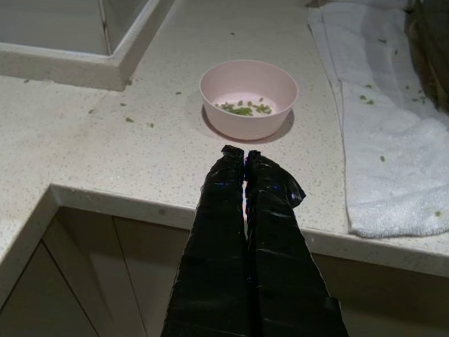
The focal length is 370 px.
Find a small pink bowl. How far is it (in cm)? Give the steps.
Pixel: (248, 80)
Edge pixels: (203, 99), (295, 99)
Size in the image = 295 − 203 = 92 px
Physical size ≈ 11.5 cm
Depth = focal length × physical size / size in the image = 370 × 11.5 / 92 = 46.2 cm
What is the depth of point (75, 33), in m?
0.469
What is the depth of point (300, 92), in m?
0.518
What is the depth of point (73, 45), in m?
0.482
